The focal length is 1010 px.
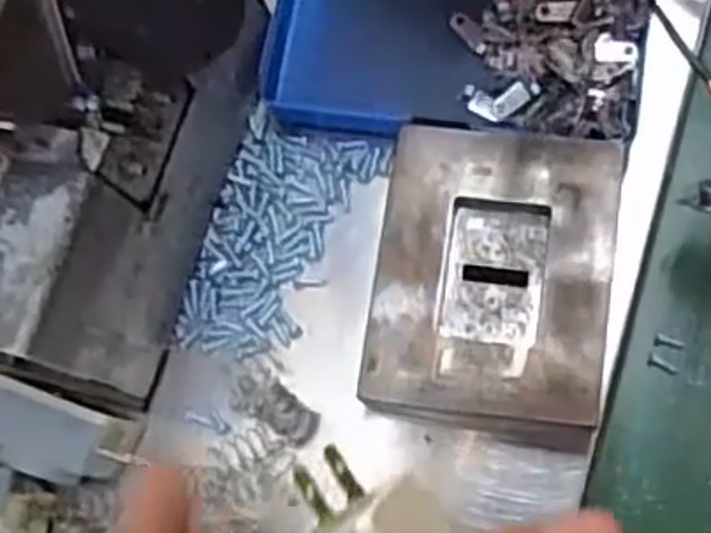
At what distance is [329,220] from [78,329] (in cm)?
8.7

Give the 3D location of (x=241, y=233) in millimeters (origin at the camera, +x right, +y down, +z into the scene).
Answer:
(-34, -10, 311)

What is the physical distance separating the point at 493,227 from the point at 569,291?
3.0 cm

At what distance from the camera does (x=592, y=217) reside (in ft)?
0.883

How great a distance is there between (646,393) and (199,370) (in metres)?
0.134

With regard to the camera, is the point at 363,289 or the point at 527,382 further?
the point at 363,289

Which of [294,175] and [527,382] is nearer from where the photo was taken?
[527,382]

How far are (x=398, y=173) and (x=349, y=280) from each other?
0.129 ft

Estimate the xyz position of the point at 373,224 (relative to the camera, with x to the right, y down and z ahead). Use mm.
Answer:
(6, -13, 309)

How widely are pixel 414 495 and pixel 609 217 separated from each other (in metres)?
0.125

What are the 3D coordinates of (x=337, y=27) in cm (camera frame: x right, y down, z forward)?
(-0.5, -7.5, 32.2)

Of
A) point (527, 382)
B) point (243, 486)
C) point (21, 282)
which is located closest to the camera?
point (21, 282)

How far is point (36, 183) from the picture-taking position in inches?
9.48

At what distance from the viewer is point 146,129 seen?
264 millimetres

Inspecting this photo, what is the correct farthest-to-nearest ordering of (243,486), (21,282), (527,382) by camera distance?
(243,486) → (527,382) → (21,282)

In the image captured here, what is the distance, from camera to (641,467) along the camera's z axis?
29.5 cm

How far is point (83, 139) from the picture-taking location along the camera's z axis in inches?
9.54

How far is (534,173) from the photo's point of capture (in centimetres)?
27.6

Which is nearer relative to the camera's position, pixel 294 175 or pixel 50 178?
pixel 50 178

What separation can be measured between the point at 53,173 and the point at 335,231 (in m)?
0.093

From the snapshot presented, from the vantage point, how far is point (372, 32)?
320 millimetres

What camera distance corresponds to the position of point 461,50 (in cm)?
31.4

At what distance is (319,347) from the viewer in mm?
299
